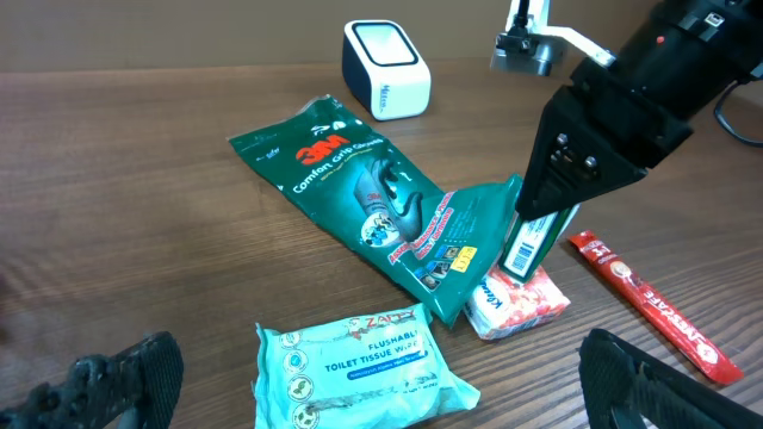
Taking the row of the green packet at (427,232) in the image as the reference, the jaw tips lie below it.
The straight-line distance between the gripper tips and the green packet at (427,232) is 236 millimeters.
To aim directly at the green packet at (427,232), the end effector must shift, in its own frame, down.
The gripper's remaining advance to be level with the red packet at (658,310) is 177 millimeters.
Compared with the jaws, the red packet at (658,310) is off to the right.
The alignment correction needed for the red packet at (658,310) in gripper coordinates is 227 millimeters to the right and 136 millimeters down.
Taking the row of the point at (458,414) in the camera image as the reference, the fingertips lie above it.
